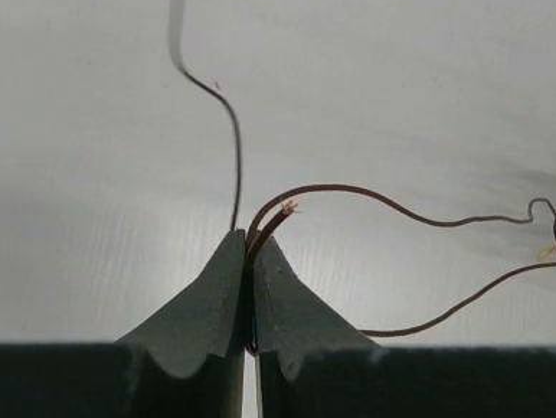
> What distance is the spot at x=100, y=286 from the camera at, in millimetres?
353 mm.
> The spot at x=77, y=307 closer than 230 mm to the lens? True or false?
False.
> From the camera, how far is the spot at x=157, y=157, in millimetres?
365 mm.
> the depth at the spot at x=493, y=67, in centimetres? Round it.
43 cm.
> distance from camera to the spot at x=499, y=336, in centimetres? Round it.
42 cm.
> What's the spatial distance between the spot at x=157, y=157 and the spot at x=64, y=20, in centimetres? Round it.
11 cm.
